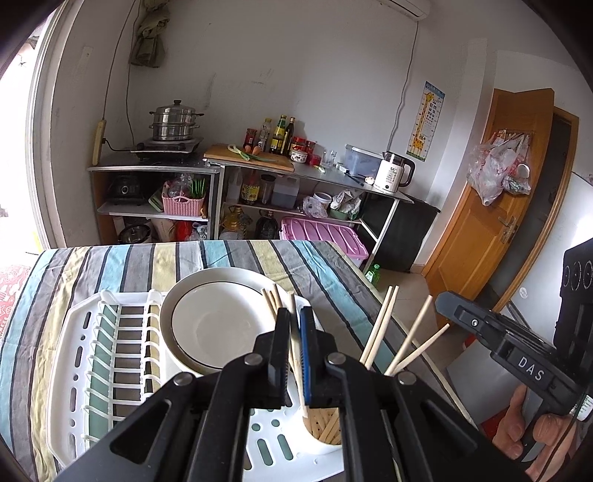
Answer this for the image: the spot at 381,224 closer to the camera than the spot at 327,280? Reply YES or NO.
NO

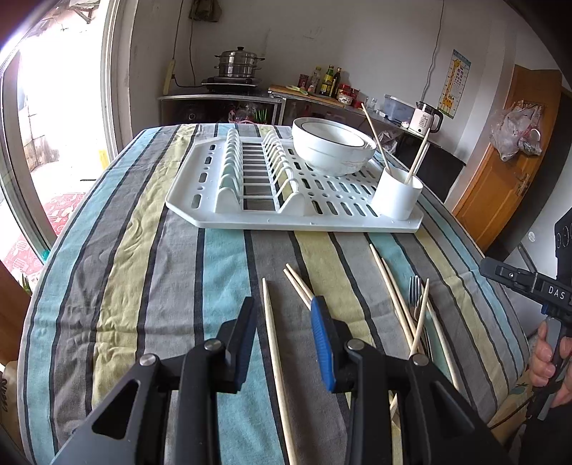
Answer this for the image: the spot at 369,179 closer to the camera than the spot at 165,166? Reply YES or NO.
NO

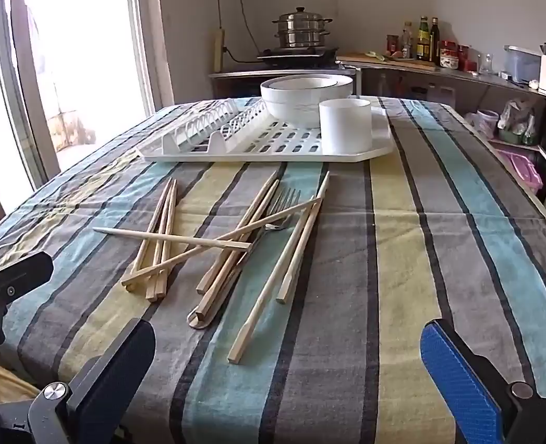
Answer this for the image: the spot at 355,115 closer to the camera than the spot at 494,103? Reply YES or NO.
YES

